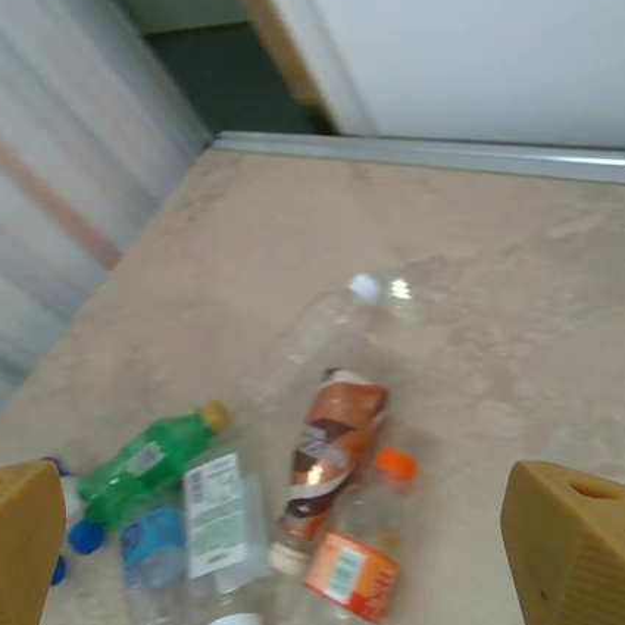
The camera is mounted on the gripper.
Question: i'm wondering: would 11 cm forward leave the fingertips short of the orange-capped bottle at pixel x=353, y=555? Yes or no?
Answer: yes

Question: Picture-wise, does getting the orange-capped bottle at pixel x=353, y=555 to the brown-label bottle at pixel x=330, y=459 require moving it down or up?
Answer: up

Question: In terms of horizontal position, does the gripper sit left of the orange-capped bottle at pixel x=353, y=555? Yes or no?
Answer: yes

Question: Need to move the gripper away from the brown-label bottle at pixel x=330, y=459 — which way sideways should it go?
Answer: left

